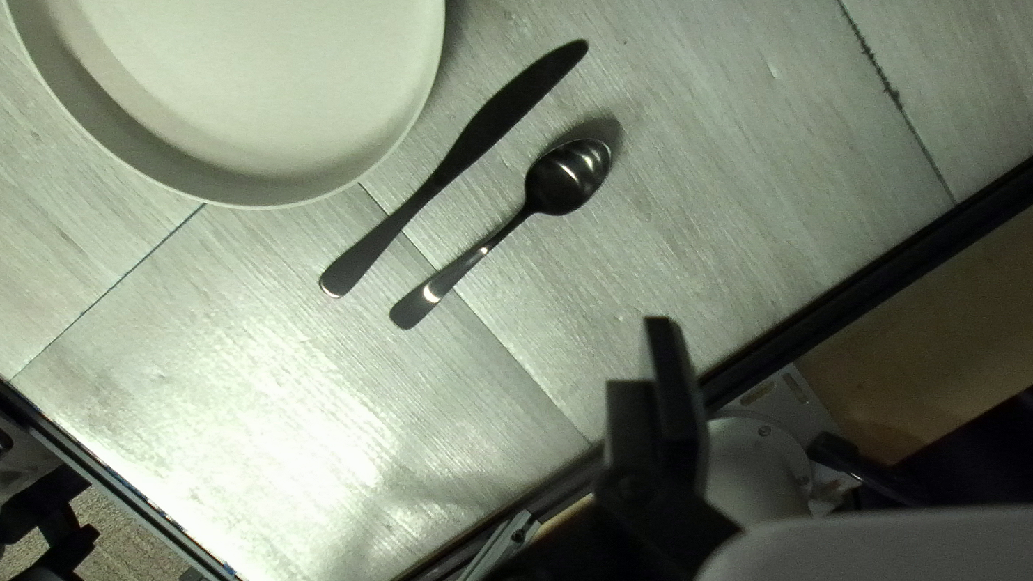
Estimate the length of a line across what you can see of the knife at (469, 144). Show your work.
Physical size ≈ 23.7 cm
Opposite edges: (323, 290), (573, 41)
Size in the image = √((573 - 323)² + (290 - 41)²) = 353 px
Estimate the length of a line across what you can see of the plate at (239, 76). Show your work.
Physical size ≈ 22.7 cm
Opposite edges: (49, 89), (430, 89)
Size in the image = 430 - 49 = 381 px
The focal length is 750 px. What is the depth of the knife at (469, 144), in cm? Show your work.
Depth = focal length × physical size / size in the image = 750 × 23.7 / 353 = 50.4 cm
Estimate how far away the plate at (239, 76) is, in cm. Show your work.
Depth = focal length × physical size / size in the image = 750 × 22.7 / 381 = 44.7 cm
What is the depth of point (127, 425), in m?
0.57
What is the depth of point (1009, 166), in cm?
49.9
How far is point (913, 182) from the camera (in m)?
0.50
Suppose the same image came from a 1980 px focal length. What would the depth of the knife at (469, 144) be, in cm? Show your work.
Depth = focal length × physical size / size in the image = 1980 × 23.7 / 353 = 132.9 cm
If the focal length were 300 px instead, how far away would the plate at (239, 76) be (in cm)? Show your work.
Depth = focal length × physical size / size in the image = 300 × 22.7 / 381 = 17.9 cm
